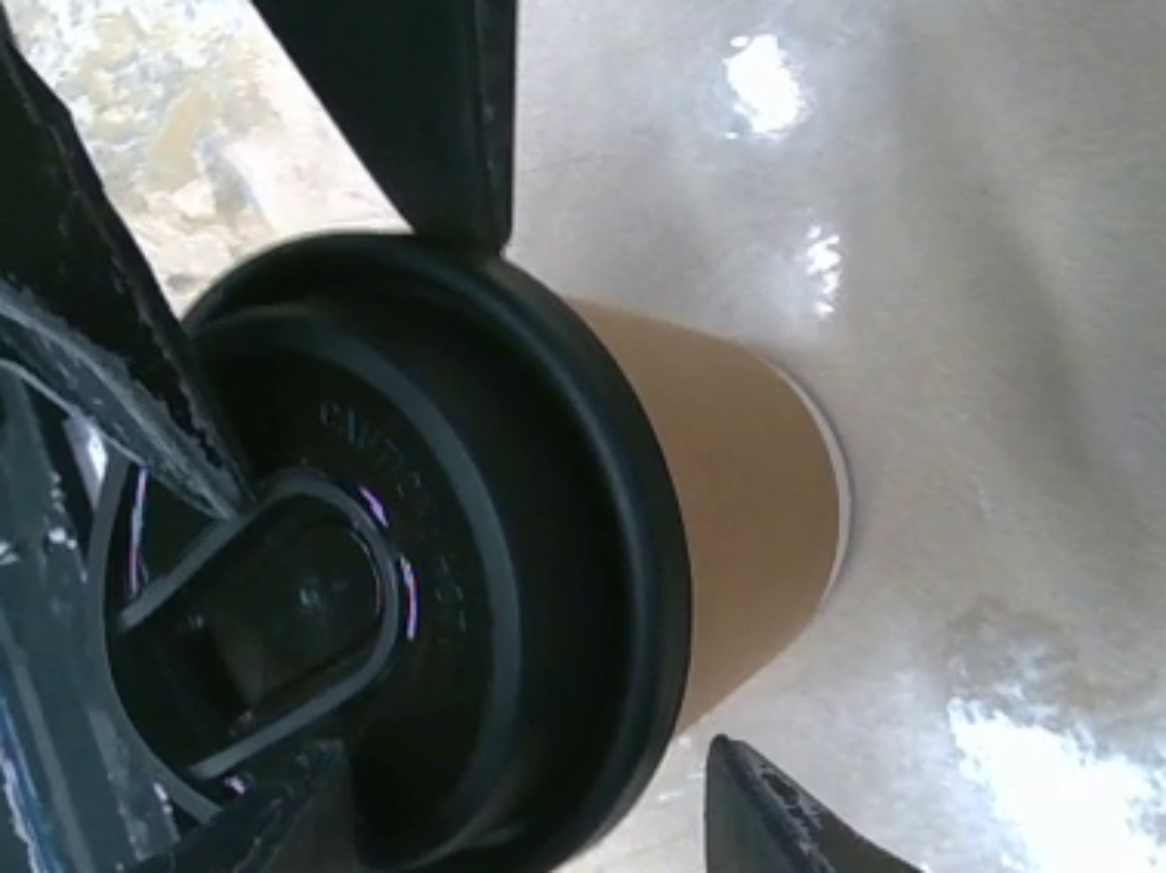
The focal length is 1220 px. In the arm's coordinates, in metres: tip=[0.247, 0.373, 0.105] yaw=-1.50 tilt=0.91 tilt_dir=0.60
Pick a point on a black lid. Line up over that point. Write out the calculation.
Black lid: pixel (451, 584)
Where the gripper would land: (531, 766)
Gap right in the image: about -0.001 m
Gap up in the image: about 0.024 m
Image right, in the arm's axes = (cos(yaw), sin(yaw)) = (cos(-1.50), sin(-1.50)) = (0.071, -0.997)
Image up, in the arm's axes = (-sin(yaw), cos(yaw)) = (0.997, 0.071)
Move = gap right * image right + gap up * image up = -0.001 * (0.071, -0.997) + 0.024 * (0.997, 0.071) = (0.024, 0.003) m
New position = tip + move = (0.247, 0.373) + (0.024, 0.003) = (0.271, 0.376) m
Length of the move = sqrt(0.024^2 + 0.003^2) = 0.024 m
Lined up to begin with (within 0.02 m)? 0.024 >= 0.02, so no
